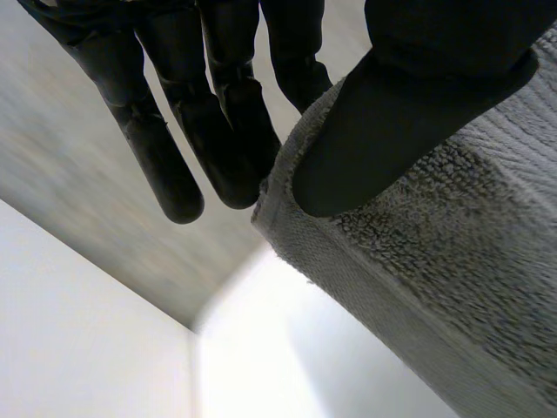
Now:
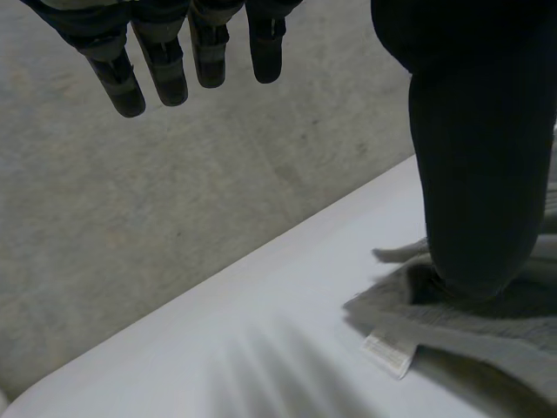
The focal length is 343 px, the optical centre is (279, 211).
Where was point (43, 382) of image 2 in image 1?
[211, 308]
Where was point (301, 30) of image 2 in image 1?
out of view
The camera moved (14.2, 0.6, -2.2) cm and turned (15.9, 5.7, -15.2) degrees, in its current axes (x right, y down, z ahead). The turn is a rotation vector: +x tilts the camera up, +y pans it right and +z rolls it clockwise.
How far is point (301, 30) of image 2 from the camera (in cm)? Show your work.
In image 1: out of view, so can't triangulate
Depth: about 68.4 cm
